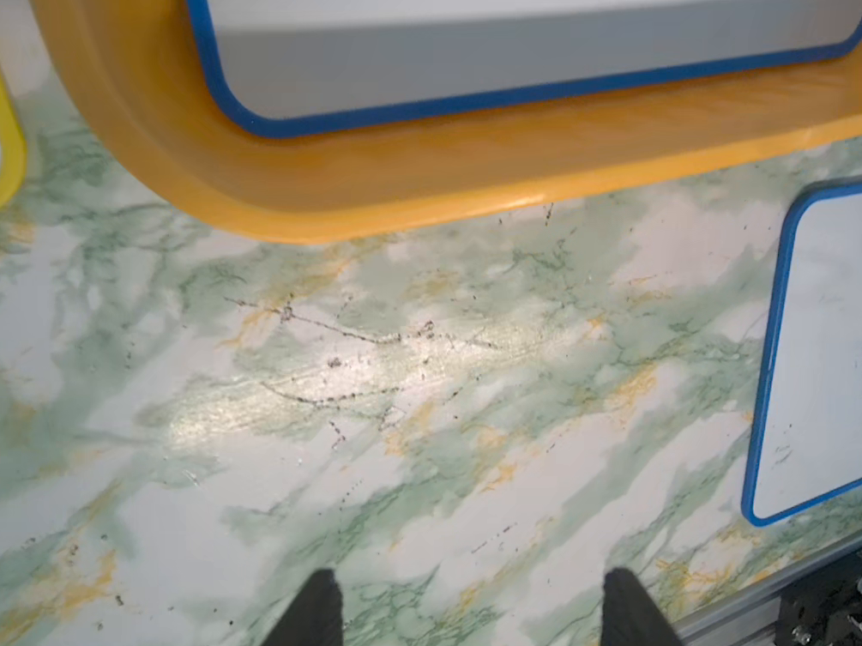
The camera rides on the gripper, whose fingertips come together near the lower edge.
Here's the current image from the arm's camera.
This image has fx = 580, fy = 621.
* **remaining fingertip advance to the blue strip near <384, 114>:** 0.144 m.
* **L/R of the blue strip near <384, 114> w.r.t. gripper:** Left.
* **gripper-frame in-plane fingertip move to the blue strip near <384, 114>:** 0.027 m left, 0.043 m up.
